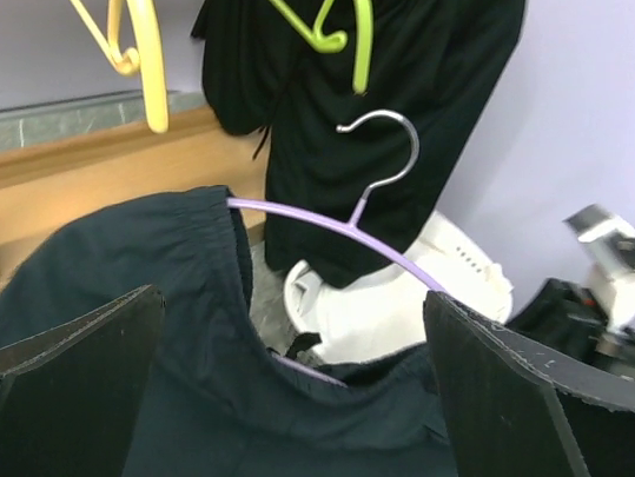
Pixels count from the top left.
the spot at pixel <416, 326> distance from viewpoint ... 24.5 inches
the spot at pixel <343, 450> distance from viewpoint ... 14.2 inches
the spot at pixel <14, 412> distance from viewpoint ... 3.0 inches
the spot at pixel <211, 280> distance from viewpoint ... 12.6 inches
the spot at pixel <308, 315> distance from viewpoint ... 21.7 inches
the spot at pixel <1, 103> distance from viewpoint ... 26.1 inches
